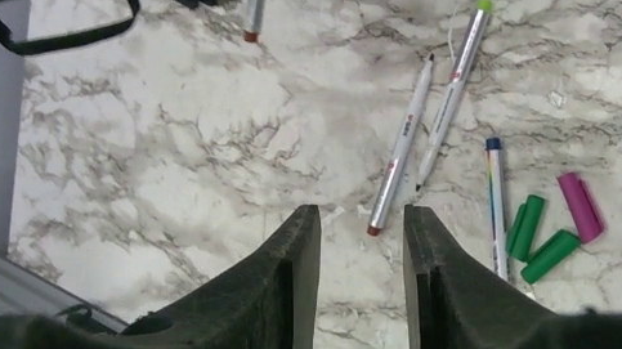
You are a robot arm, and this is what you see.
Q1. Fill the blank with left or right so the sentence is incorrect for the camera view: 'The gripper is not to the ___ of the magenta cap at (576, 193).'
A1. Left

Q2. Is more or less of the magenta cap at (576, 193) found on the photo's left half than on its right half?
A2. Less

